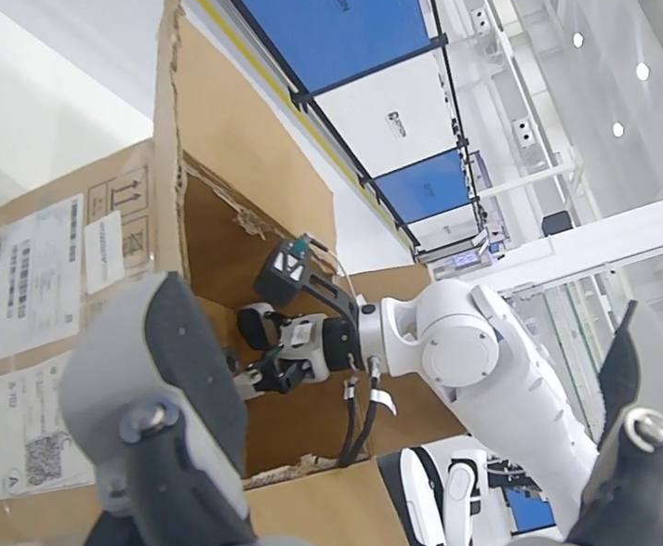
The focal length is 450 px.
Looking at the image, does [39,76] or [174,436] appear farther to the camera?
[39,76]

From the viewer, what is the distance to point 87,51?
4.987ft

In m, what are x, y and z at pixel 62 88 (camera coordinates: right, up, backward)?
(-0.264, 0.181, -0.479)

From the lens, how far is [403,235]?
564.2cm

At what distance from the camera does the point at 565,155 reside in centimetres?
601.5

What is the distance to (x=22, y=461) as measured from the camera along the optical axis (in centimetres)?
29.0

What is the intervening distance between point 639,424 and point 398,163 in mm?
4339

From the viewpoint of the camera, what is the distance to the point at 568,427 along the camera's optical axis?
0.407m

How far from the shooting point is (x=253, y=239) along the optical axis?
46.6 centimetres

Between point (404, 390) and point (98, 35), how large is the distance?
167.7 cm

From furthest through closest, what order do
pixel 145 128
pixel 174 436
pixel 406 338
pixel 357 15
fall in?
pixel 357 15 > pixel 145 128 > pixel 406 338 > pixel 174 436

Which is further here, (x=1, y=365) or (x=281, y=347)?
(x=281, y=347)

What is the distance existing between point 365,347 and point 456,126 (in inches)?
144.88

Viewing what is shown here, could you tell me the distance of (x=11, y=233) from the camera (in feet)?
1.168

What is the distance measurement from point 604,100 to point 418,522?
6.080 m

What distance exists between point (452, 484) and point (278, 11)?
276.3 centimetres

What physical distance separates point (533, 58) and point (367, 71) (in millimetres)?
4488

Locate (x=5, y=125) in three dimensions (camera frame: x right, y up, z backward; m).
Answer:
(-0.271, 0.122, -0.409)

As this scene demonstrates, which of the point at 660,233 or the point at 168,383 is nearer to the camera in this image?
the point at 168,383

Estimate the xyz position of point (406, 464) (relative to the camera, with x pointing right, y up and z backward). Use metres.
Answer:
(0.380, -0.987, -2.214)

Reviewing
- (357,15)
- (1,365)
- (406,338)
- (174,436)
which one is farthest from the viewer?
(357,15)

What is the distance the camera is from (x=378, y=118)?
3566mm

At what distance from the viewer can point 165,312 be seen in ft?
0.336
